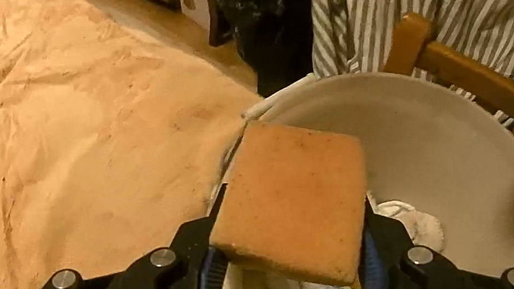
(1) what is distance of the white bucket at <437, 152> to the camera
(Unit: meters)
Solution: 0.305 m
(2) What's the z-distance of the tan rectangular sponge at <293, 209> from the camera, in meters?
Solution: 0.090 m
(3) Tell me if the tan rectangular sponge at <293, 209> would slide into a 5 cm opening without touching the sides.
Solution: yep
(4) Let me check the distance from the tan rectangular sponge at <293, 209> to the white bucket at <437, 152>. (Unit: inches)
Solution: 10.1 in
